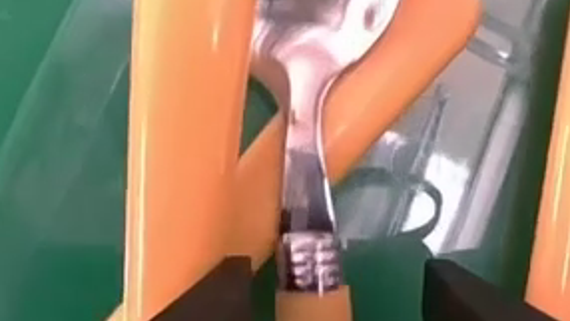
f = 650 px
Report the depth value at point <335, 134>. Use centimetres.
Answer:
about 10.7 centimetres
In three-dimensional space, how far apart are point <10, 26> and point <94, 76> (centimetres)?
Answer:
about 1.7 centimetres
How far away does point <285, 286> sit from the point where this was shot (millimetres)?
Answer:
about 104 millimetres
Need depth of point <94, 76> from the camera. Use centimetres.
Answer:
about 11.4 centimetres
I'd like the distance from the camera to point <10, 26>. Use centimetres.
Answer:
about 11.4 centimetres
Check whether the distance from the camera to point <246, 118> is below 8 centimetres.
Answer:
no
